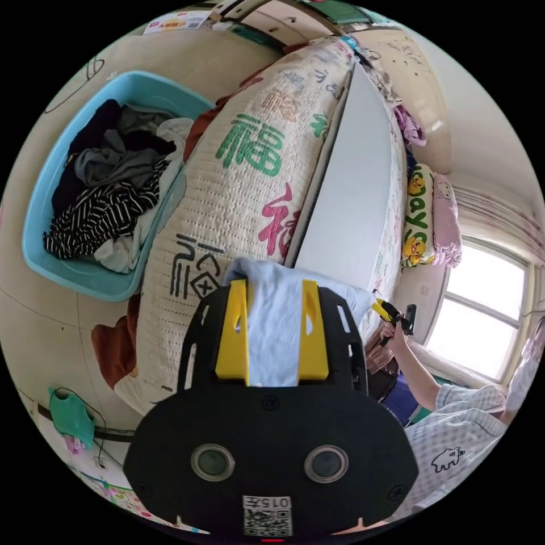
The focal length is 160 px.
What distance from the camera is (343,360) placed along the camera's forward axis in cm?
6.4

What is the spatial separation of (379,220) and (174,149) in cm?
75.2

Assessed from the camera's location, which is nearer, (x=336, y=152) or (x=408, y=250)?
(x=336, y=152)

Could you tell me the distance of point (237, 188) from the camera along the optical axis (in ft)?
0.592

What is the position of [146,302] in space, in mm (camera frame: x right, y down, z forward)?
(-173, 35, 173)

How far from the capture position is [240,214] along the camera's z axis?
19.0 cm

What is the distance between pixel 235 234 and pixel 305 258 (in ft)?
0.372

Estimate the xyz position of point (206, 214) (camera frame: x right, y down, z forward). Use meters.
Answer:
(-0.080, -0.075, 0.172)

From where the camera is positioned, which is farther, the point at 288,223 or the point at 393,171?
the point at 393,171

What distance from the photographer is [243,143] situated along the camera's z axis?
0.565ft

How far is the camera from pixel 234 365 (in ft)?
0.209

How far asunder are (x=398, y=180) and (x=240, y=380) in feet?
4.178

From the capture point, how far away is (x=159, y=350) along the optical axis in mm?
169

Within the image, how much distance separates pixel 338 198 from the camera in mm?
293

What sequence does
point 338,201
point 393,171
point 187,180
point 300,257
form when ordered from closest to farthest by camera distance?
point 187,180 → point 300,257 → point 338,201 → point 393,171

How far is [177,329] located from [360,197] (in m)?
0.494

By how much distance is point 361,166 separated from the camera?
13.32 inches

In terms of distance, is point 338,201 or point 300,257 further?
point 338,201

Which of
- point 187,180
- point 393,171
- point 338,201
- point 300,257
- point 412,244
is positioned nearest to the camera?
point 187,180

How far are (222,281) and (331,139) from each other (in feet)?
1.172

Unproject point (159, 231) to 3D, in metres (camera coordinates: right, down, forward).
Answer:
(-0.150, -0.059, 0.171)

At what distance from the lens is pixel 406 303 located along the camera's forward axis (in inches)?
55.76

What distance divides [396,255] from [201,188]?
131.6cm
